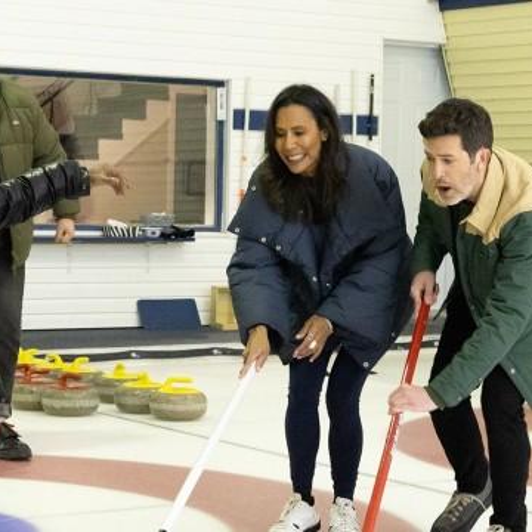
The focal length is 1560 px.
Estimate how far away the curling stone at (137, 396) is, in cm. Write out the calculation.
Edges: (117, 387), (159, 387)
Physical size ≈ 19.9 cm
Size in the image = 159 - 117 = 42 px
Depth = focal length × physical size / size in the image = 1560 × 19.9 / 42 = 739.1 cm
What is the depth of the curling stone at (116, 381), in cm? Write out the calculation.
Edges: (130, 371), (101, 402)
Physical size ≈ 20.5 cm
Size in the image = √((130 - 101)² + (402 - 371)²) = 42 px
Depth = focal length × physical size / size in the image = 1560 × 20.5 / 42 = 761.4 cm
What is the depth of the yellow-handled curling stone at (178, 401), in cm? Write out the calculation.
Edges: (149, 400), (207, 400)
Physical size ≈ 26.3 cm
Size in the image = 207 - 149 = 58 px
Depth = focal length × physical size / size in the image = 1560 × 26.3 / 58 = 707.4 cm
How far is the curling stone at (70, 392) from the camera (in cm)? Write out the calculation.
Edges: (40, 397), (99, 397)
Physical size ≈ 26.7 cm
Size in the image = 99 - 40 = 59 px
Depth = focal length × physical size / size in the image = 1560 × 26.7 / 59 = 706.0 cm
